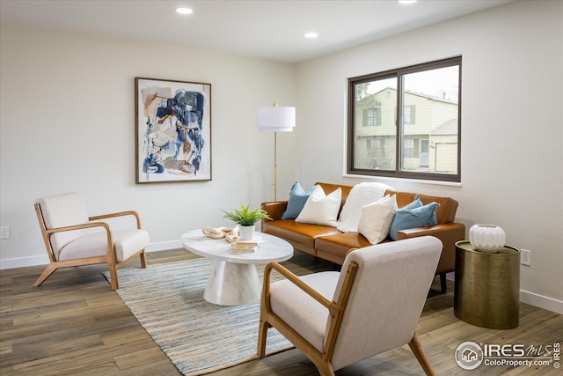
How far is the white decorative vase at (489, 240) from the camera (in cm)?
303.9
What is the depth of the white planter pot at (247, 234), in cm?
351.8
